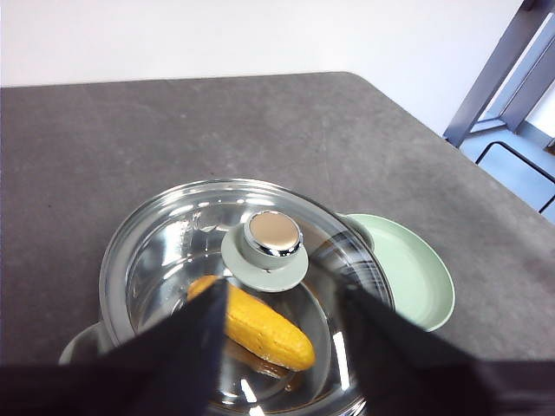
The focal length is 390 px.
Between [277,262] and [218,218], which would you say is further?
[218,218]

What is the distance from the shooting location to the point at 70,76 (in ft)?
2.247

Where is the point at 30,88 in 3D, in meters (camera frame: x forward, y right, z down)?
(0.652, -0.418, -0.198)

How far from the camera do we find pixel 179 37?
0.746 m

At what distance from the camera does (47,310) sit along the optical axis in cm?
40.0

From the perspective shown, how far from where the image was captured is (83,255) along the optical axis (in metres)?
0.455

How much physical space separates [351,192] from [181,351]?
2.017 feet

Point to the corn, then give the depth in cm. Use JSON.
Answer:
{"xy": [261, 325], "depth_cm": 31.8}

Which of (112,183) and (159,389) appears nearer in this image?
(159,389)

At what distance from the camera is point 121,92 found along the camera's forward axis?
715 mm

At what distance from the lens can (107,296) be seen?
0.929 feet

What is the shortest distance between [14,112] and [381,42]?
86.6 cm

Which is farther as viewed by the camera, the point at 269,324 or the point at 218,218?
the point at 218,218

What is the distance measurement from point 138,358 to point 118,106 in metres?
0.686

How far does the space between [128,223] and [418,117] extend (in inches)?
52.13

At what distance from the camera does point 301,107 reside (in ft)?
2.813

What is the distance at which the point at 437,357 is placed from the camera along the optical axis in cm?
7.9

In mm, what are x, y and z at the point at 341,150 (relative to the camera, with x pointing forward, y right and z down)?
(774, 113, -115)
